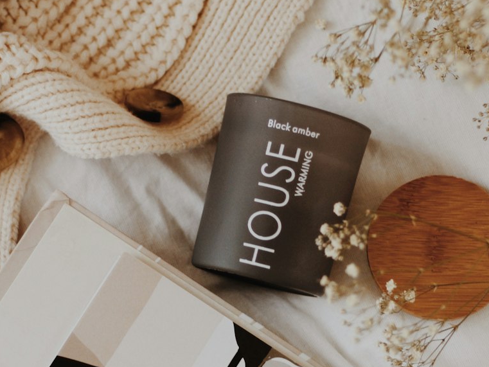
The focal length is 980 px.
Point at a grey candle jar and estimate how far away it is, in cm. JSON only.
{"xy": [276, 189], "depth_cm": 51.8}
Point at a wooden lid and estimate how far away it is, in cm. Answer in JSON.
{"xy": [441, 247], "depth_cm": 53.9}
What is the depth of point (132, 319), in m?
0.508
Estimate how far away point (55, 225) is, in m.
0.522
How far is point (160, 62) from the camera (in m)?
0.573
